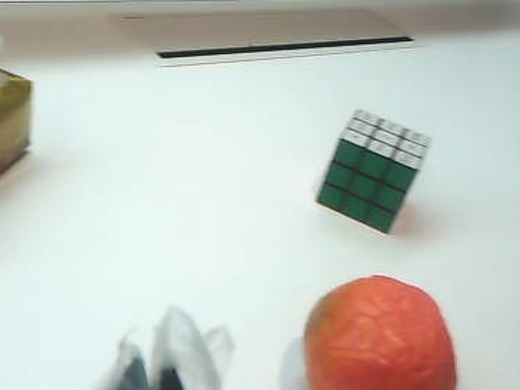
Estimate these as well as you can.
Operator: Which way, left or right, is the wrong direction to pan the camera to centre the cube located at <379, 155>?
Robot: left
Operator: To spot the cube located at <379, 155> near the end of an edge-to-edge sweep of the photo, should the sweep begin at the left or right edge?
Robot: left
